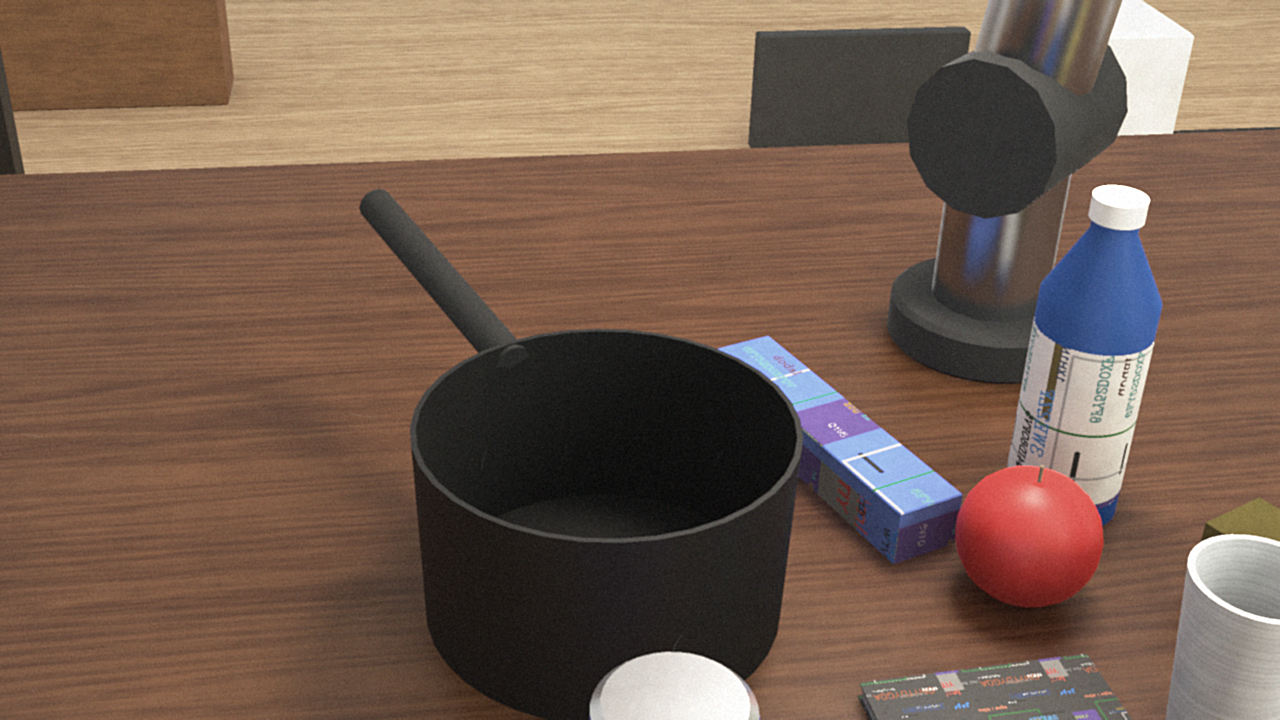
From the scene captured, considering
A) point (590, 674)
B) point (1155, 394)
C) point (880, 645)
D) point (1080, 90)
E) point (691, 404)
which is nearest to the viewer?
point (590, 674)

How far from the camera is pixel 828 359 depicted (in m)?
1.06

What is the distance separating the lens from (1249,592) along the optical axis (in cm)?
72.0

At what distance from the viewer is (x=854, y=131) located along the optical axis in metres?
3.07

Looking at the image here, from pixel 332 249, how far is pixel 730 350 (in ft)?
1.21

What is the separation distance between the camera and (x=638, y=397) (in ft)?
2.85

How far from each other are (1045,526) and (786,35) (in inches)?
89.75

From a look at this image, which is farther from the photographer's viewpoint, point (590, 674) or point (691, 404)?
point (691, 404)

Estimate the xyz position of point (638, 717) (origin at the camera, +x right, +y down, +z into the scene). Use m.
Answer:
(-0.001, 0.137, 0.574)

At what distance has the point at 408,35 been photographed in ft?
11.93

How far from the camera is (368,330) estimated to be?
1077mm

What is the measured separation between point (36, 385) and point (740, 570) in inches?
21.14

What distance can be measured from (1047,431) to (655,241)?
0.44 m

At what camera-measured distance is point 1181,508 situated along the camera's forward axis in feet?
3.00

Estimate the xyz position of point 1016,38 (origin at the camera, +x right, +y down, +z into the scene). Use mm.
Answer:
(237, -202, 943)

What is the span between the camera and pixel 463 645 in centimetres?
75.1

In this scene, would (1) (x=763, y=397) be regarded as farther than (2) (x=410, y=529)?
No
